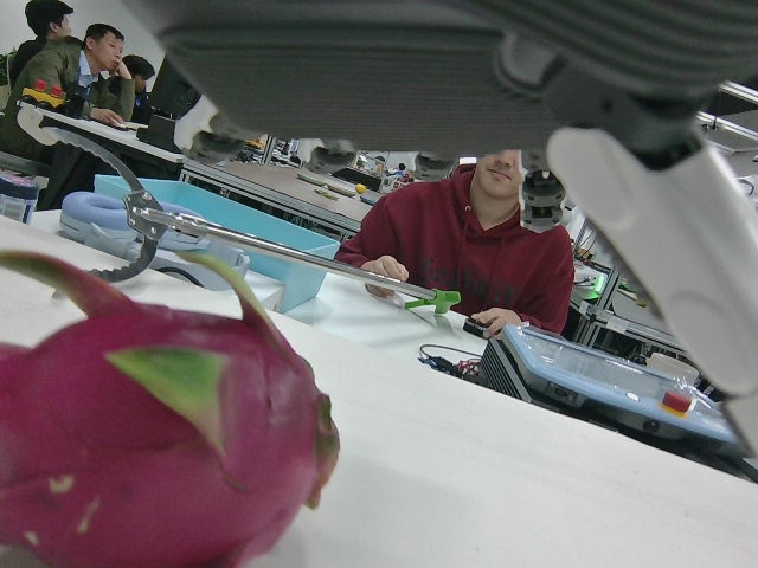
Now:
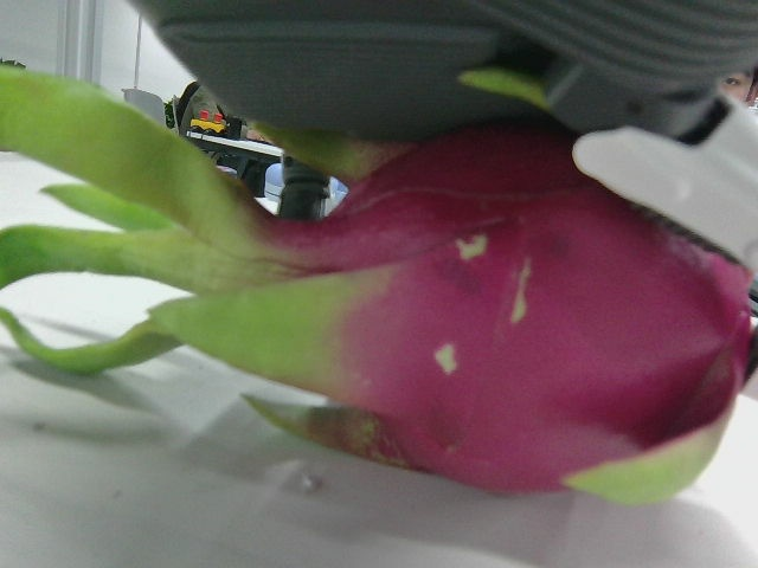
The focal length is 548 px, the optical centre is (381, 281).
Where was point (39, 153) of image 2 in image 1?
out of view
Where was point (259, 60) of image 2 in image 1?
on the gripper
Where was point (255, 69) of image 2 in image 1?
on the gripper
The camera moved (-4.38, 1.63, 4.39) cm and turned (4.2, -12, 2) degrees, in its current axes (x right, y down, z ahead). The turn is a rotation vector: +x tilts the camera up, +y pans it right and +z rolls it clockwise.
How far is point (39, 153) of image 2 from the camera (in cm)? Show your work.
Same point in image 1: out of view, so can't triangulate
Depth ≈ 17.5 cm
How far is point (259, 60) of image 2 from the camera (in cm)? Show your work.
Same point in image 1: it moves with the camera, so can't triangulate
Depth ≈ 10.5 cm
